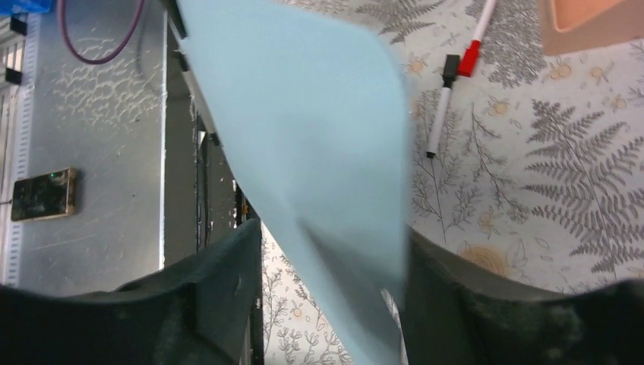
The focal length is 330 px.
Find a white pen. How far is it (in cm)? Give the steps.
Pixel: (453, 60)
Edges: (428, 158), (454, 54)
Size in the image = √((454 − 428)² + (158 − 54)²) = 107 px
True size ≈ 10.5 cm
Distance from the camera = focal length × true size ÷ size in the image = 330 × 10.5 ÷ 107 = 32.4 cm
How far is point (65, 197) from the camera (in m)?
0.52
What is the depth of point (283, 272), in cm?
37.7
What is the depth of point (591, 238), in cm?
27.3
